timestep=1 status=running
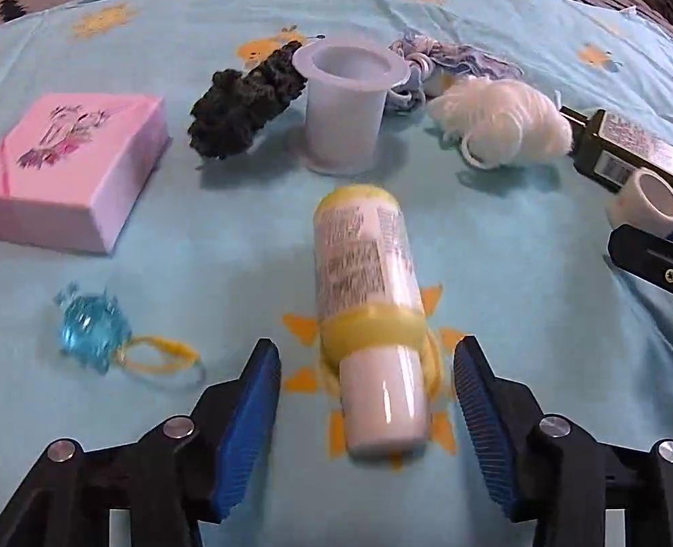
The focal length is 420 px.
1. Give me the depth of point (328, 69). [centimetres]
about 16.2 centimetres
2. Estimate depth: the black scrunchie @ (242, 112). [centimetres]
about 14.3 centimetres
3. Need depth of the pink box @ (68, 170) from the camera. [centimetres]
about 13.0 centimetres
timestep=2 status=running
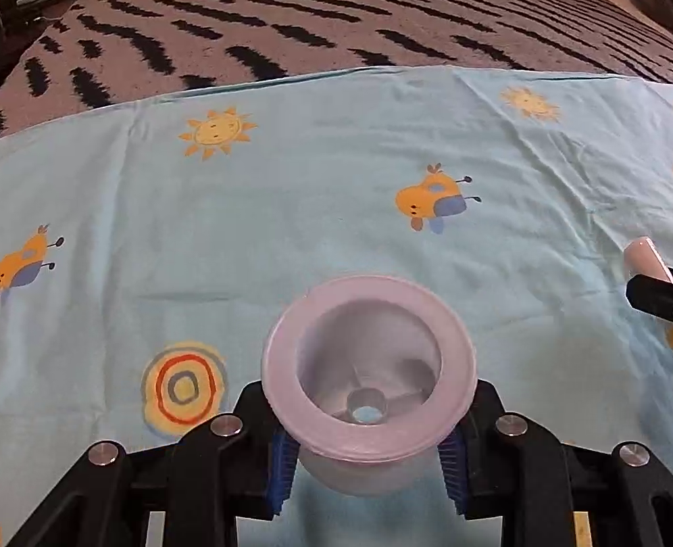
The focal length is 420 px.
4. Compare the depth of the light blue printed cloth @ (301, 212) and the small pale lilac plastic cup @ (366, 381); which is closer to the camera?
the small pale lilac plastic cup
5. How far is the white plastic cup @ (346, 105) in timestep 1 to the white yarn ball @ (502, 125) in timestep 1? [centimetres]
about 6.4 centimetres
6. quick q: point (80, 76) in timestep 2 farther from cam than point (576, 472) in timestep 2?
yes
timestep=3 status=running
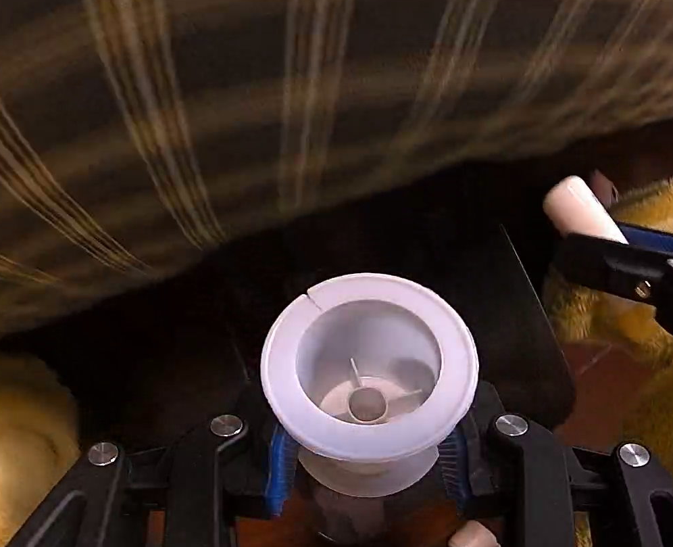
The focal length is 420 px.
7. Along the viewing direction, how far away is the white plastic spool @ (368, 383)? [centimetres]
about 11.4 centimetres
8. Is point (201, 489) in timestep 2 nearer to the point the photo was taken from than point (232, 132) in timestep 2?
yes
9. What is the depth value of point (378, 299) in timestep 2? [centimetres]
about 10.3 centimetres
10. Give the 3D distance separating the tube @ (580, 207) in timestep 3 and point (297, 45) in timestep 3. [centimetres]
about 11.7 centimetres
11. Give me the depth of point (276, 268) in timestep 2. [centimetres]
about 22.8 centimetres
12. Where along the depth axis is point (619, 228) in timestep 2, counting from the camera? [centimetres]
about 24.1 centimetres
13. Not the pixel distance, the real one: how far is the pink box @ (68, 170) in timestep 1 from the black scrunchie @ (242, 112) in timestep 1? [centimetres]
about 7.1 centimetres
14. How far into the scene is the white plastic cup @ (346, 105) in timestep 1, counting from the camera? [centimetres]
about 15.3 centimetres
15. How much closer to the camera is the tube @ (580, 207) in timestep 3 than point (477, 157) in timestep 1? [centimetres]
3.3 centimetres
